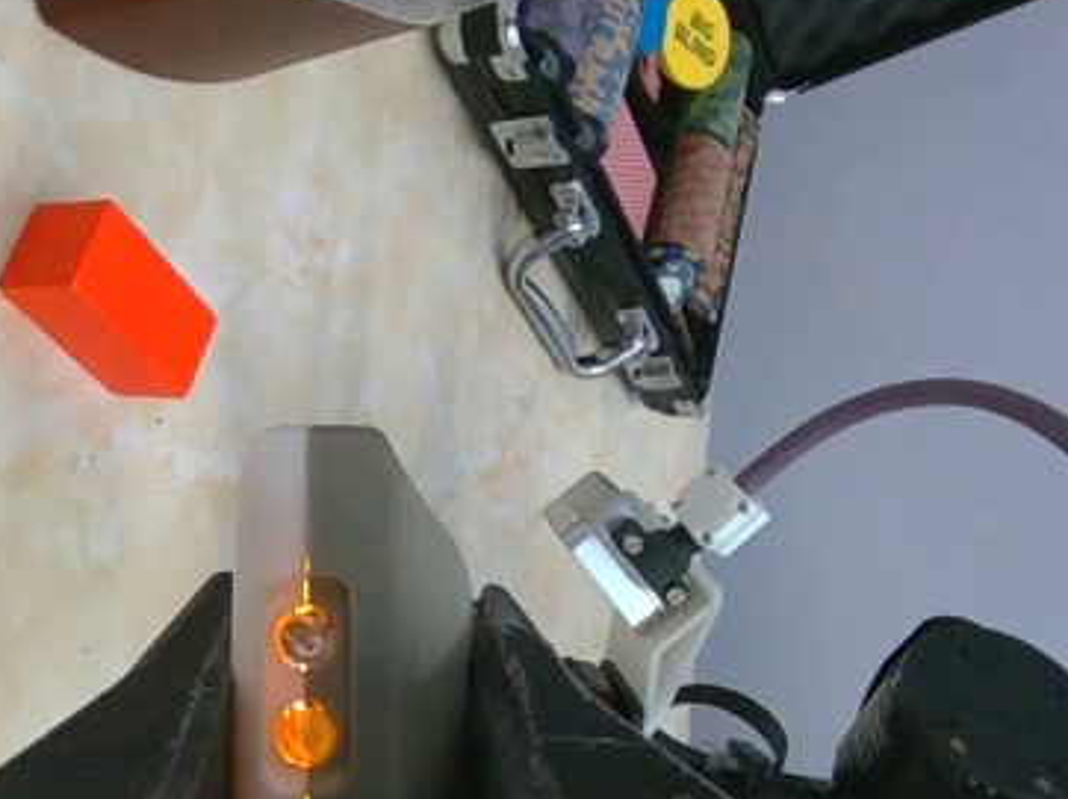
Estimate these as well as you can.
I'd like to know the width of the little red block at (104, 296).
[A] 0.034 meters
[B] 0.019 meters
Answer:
[A]
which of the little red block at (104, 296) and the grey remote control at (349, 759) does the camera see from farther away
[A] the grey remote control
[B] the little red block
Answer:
[B]
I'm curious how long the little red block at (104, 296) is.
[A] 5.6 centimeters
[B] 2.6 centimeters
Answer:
[A]
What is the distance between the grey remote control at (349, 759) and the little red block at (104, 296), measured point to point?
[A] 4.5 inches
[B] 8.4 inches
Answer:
[B]
